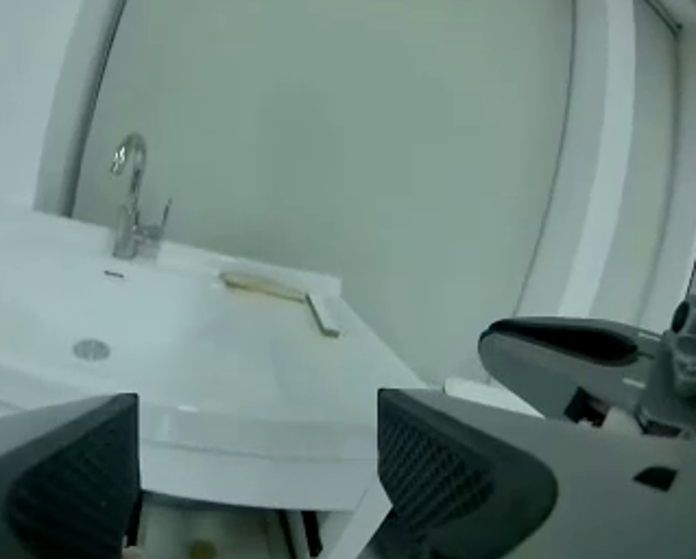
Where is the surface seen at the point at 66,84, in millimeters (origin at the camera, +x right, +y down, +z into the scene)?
(-618, -436, 486)

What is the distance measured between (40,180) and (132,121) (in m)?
0.275

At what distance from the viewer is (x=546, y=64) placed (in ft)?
3.270

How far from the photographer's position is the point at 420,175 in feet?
3.101

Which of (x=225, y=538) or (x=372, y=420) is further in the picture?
(x=225, y=538)

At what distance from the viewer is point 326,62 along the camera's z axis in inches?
30.14

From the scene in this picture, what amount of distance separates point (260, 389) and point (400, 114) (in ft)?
2.664

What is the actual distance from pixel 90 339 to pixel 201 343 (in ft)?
0.765

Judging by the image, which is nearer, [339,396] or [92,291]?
[339,396]

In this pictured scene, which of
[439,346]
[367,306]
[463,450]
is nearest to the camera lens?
[463,450]

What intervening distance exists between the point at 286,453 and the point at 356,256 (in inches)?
27.12

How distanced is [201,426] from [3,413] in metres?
0.216

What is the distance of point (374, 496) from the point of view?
15.02 inches

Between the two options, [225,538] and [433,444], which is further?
[225,538]

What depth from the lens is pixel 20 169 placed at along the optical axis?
475 millimetres

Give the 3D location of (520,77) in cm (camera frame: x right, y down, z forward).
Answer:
(61.3, -64.6, 97.3)

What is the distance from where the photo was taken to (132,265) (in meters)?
0.560

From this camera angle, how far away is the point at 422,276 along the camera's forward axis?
104.2 cm

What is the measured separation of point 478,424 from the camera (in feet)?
0.228

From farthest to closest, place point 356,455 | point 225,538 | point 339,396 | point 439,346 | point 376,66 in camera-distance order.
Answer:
point 439,346 > point 376,66 > point 225,538 > point 339,396 > point 356,455

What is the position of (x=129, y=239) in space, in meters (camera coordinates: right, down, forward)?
(-0.430, -0.072, 0.558)

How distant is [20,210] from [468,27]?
134.4 cm

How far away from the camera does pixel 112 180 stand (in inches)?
26.46
